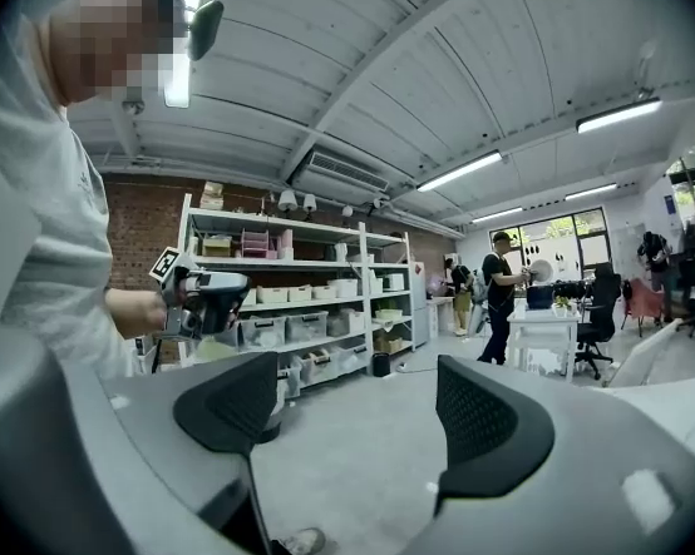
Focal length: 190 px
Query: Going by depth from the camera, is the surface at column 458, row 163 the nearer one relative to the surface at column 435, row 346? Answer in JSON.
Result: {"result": true}
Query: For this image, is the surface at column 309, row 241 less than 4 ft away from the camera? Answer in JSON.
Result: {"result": false}
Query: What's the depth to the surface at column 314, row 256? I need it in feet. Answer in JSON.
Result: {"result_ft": 8.9}
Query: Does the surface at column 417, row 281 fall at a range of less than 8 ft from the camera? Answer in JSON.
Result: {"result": false}
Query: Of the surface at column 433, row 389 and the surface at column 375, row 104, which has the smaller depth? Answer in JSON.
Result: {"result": "surface at column 375, row 104"}
